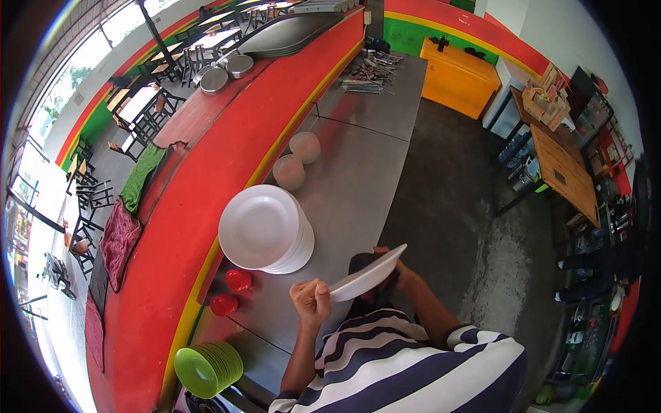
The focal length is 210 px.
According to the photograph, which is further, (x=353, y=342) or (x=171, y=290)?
(x=171, y=290)

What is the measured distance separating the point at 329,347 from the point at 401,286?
24.2 cm

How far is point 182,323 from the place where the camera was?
554 millimetres

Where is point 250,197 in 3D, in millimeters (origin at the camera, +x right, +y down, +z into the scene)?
(-201, -26, 522)

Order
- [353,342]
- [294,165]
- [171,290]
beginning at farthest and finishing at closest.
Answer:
[294,165]
[171,290]
[353,342]

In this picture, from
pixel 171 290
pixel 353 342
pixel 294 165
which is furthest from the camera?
pixel 294 165

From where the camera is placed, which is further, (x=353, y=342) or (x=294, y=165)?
(x=294, y=165)

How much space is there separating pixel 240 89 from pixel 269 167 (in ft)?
1.10

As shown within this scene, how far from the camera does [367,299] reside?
0.51 meters

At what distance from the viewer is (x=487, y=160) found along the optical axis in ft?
5.78

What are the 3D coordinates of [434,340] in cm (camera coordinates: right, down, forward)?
(25.0, 31.5, 37.8)

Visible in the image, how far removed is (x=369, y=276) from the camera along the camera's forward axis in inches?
12.56

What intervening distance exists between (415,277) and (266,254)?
1.145 feet

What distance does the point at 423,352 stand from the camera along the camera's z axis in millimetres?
243

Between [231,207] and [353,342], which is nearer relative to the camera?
[353,342]

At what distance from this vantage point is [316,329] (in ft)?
1.12

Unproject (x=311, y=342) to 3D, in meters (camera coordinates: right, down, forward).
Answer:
(-0.032, 0.261, 0.346)

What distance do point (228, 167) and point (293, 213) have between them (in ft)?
1.00

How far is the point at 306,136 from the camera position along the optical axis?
835mm

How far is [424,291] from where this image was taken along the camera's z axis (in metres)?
0.42

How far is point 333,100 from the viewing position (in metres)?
1.08

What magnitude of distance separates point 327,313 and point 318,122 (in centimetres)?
92.0

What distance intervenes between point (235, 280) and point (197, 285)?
0.527 feet
